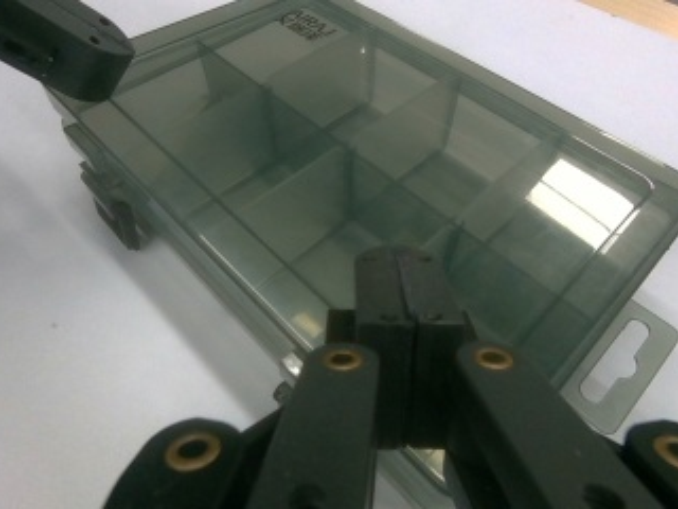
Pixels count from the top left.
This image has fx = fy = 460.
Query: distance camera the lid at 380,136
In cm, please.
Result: 17.9 cm
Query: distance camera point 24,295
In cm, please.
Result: 17.9 cm
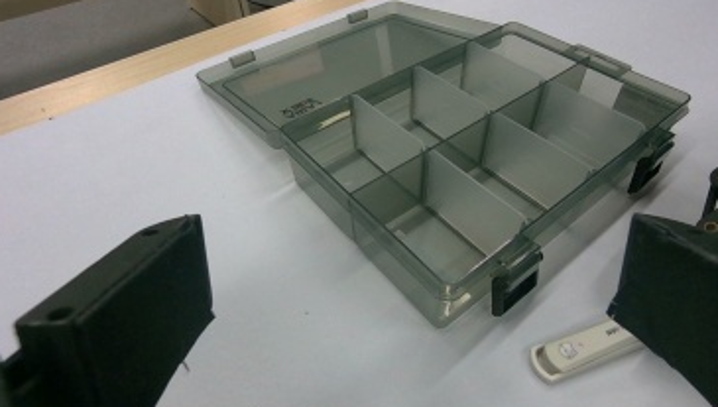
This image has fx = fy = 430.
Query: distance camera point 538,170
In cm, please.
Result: 22.3 cm
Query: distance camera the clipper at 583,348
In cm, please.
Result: 17.8 cm
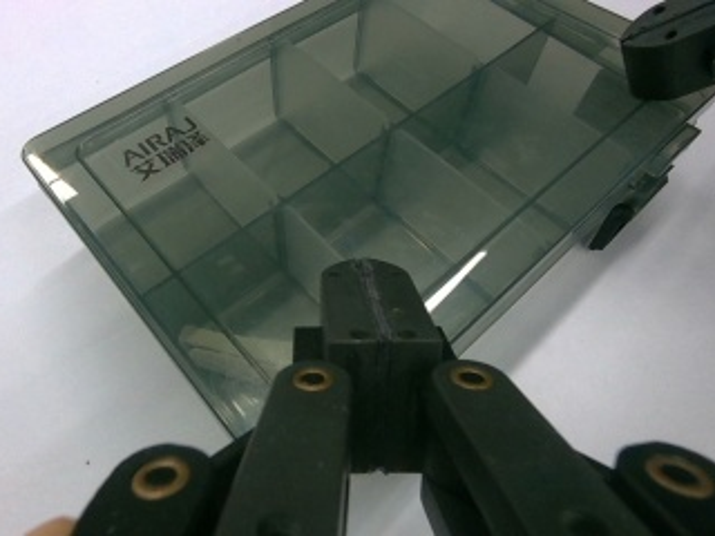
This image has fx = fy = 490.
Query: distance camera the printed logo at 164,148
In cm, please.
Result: 15.9 cm
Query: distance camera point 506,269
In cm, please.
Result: 14.0 cm
